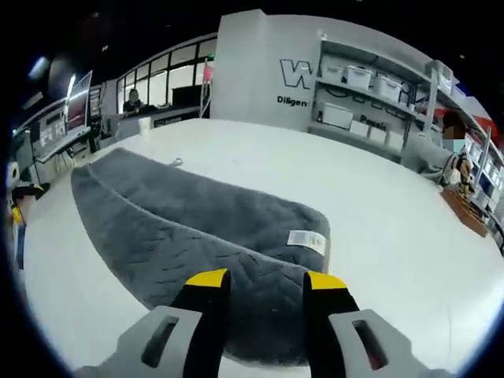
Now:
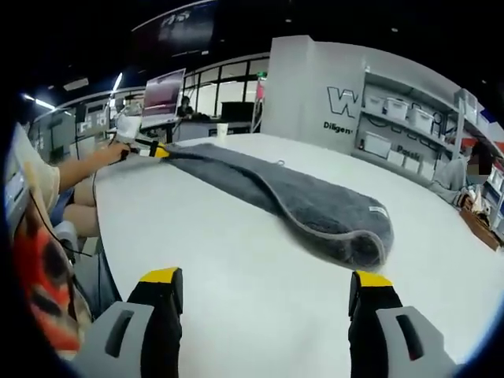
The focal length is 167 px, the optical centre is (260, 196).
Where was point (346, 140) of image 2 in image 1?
[303, 113]
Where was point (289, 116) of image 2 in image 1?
[239, 95]
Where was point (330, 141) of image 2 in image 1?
[284, 116]
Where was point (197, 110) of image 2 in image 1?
[148, 101]
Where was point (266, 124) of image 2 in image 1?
[216, 106]
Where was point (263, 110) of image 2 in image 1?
[211, 92]
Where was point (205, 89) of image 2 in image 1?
[155, 78]
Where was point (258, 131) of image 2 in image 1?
[208, 113]
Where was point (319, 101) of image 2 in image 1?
[271, 75]
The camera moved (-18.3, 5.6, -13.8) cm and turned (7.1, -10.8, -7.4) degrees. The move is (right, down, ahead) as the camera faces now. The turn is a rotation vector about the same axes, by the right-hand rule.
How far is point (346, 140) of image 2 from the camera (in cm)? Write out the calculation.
Match in image 1: (303, 113)
Lens distortion: too large to triangulate
Estimated depth ~ 231.5 cm
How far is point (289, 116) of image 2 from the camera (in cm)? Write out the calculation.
Match in image 1: (239, 95)
Lens distortion: too large to triangulate
Estimated depth ~ 263.4 cm
